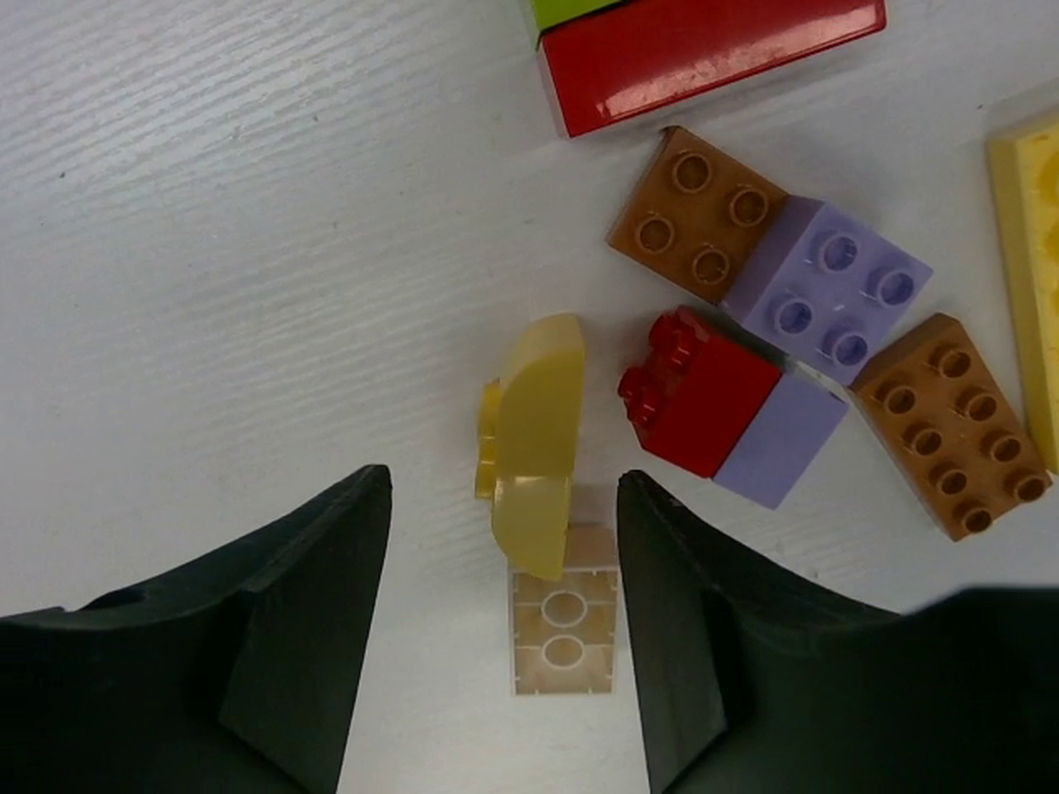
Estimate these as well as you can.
### Jaw opening for the lilac brick near (824, 288)?
3cm

### What's the depth of the yellow brick near (1023, 153) in this frame?
15cm

